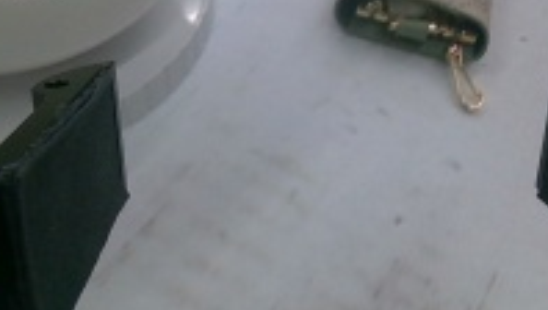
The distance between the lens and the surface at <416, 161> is 0.21 meters.
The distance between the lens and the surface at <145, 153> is 0.20 meters.
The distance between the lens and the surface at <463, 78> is 0.24 meters.
